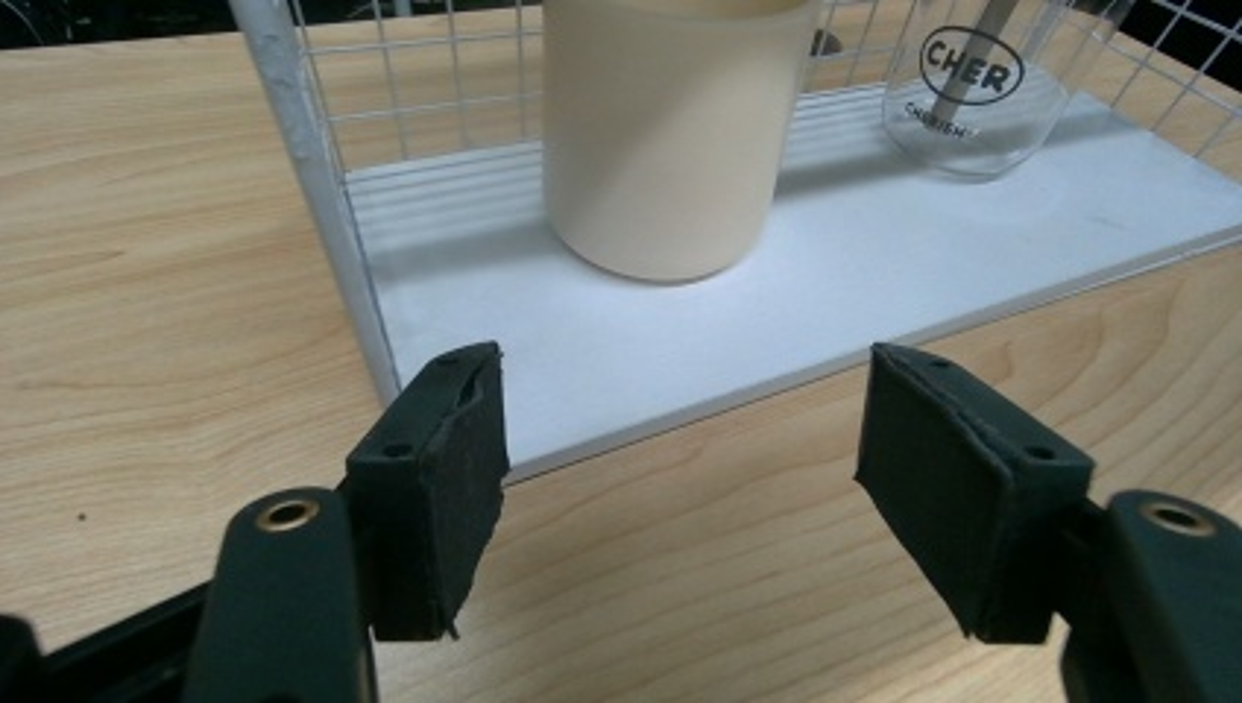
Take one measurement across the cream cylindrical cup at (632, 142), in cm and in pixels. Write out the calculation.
Actual span: about 7.8 cm
Edge pixels: (543, 142), (783, 142)
Span in the image = 783 - 543 = 240 px
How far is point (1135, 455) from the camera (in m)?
0.21
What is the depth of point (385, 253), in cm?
22.5
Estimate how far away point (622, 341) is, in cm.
20.8
